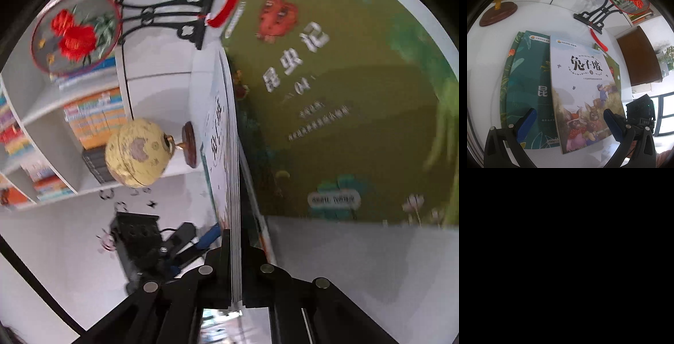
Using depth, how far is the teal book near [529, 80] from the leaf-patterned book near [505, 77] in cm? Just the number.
4.1
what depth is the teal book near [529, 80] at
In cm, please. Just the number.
11.5
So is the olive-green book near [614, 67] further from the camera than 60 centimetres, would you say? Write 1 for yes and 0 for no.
0
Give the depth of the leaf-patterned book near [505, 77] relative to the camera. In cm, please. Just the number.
9.4
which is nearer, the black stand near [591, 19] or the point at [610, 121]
point at [610, 121]
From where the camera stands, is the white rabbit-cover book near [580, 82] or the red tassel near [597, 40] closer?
white rabbit-cover book
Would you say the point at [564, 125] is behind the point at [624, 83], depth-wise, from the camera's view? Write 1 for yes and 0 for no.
0
